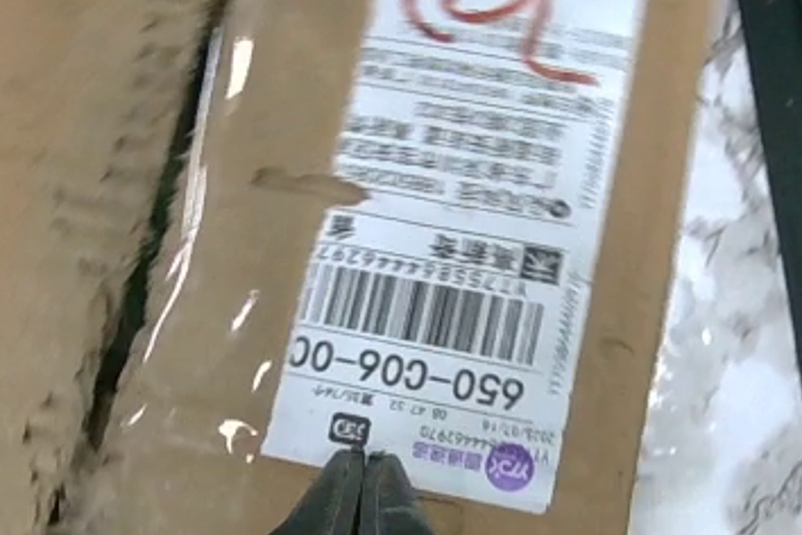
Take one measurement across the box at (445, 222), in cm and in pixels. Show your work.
Actual span ~ 8.9 cm
Opposite edges: (187, 178), (671, 261)
Span in pixels = sqrt((671 - 187)**2 + (261 - 178)**2) = 491 px
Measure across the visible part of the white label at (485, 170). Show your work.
Actual span ~ 5.0 cm
Opposite edges: (340, 141), (609, 195)
Span in pixels = sqrt((609 - 340)**2 + (195 - 141)**2) = 274 px
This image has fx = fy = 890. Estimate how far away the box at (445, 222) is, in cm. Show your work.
Distance = focal length * actual span / span in pixels = 890 * 8.9 / 491 = 16.1 cm
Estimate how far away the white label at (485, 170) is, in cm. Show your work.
Distance = focal length * actual span / span in pixels = 890 * 5.0 / 274 = 16.2 cm
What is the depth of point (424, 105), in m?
0.164
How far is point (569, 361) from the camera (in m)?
0.152
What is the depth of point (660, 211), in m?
0.159
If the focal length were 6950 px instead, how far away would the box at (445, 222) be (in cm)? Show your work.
Distance = focal length * actual span / span in pixels = 6950 * 8.9 / 491 = 126.0 cm
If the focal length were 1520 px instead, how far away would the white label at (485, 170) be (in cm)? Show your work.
Distance = focal length * actual span / span in pixels = 1520 * 5.0 / 274 = 27.7 cm
